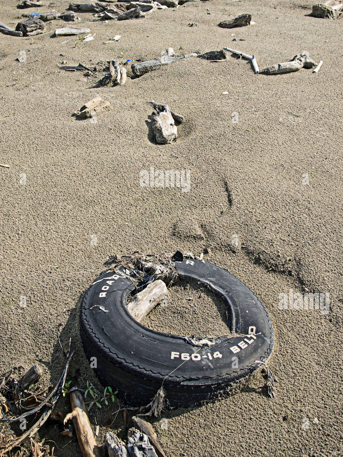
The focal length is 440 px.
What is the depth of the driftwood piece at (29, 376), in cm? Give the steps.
Edge pixels: (40, 367), (22, 388)
True size ≈ 22.1 cm
Size in the image = √((40 − 22)² + (388 − 367)²) = 28 px
Depth = focal length × true size ÷ size in the image = 440 × 22.1 ÷ 28 = 347.3 cm
